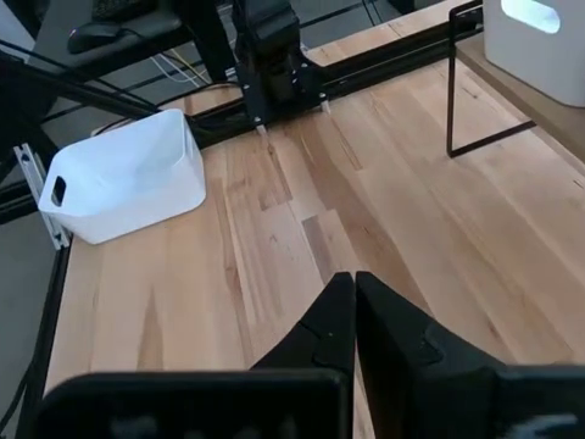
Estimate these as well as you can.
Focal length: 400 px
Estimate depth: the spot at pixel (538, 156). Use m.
0.450 metres

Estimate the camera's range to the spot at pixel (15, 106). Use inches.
21.3 inches

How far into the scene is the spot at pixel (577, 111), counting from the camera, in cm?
28.2 centimetres

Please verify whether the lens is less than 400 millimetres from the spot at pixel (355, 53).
no

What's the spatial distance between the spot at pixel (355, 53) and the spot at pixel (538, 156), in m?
0.380 metres

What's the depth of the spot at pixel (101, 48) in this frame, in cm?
89.1 centimetres

